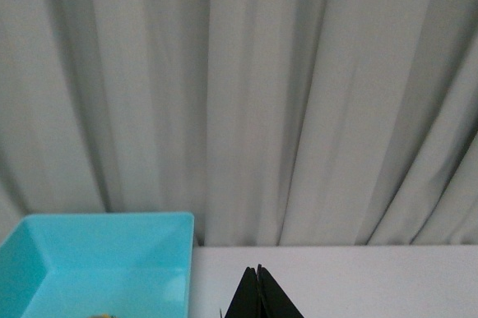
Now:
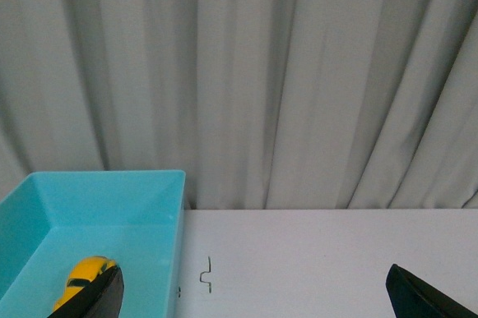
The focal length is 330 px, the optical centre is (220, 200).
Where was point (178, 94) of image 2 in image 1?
[186, 130]
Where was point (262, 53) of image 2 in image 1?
[281, 87]
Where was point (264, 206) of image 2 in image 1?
[277, 243]
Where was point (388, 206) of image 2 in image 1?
[412, 242]
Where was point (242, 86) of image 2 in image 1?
[257, 122]
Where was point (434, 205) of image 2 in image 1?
[462, 241]
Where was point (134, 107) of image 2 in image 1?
[137, 144]
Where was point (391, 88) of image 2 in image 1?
[423, 122]
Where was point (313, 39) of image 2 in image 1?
[340, 72]
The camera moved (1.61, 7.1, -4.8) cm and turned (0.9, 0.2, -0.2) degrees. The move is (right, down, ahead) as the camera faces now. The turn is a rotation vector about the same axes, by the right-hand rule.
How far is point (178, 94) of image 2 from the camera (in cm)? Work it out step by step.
In image 1: (186, 130)
Lens distortion: small
Corrected for the turn = (186, 130) rotated by (-0.9, -0.2, 0.2) degrees = (185, 135)
Shift in y = 135 − 94 = 41 px
Pixels from centre = 135 − 200 = -65 px
Depth = (focal length × move down − pixels from centre × move ahead) / shift = (330 × 7.1 − (-65) × (-4.8)) / 41 = (2343 − 312) / 41 = 2031 / 41 = 49.5 cm
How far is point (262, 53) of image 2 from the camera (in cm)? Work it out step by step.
In image 1: (281, 87)
Lens distortion: small
Corrected for the turn = (281, 87) rotated by (-0.9, -0.2, 0.2) degrees = (280, 93)
Shift in y = 93 − 53 = 40 px
Pixels from centre = 93 − 200 = -107 px
Depth = (focal length × move down − pixels from centre × move ahead) / shift = (330 × 7.1 − (-107) × (-4.8)) / 40 = (2343 − 513.6) / 40 = 1829.4 / 40 = 45.7 cm
